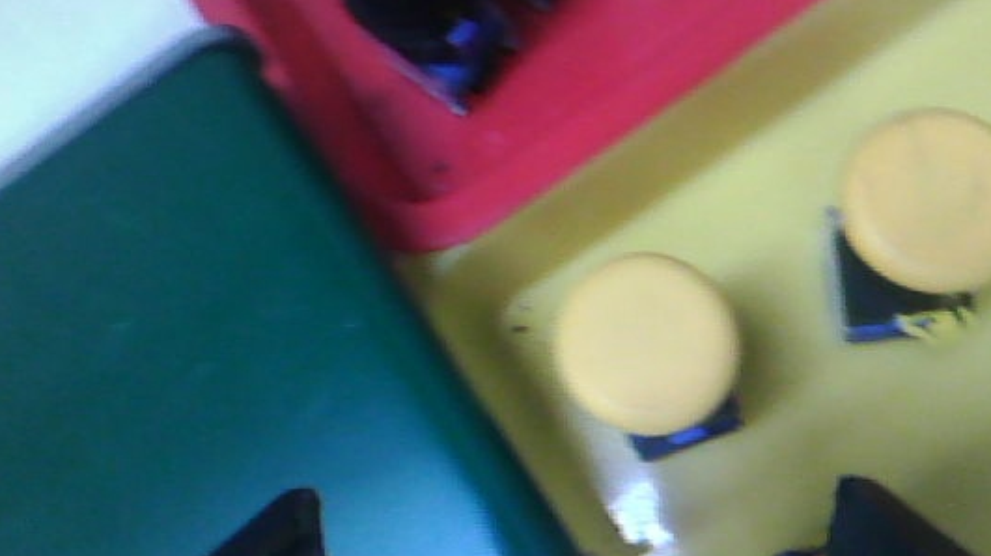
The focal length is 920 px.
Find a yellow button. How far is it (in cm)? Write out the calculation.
Location: (646, 342)
Edges: (584, 280), (714, 411)
Apparent size = sqrt((714 - 584)^2 + (411 - 280)^2) = 185 px
Real size: about 3.8 cm
Depth = focal length * real size / apparent size = 920 * 3.8 / 185 = 18.9 cm
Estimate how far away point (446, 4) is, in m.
0.249
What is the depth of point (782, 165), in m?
0.269
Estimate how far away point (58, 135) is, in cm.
22.8
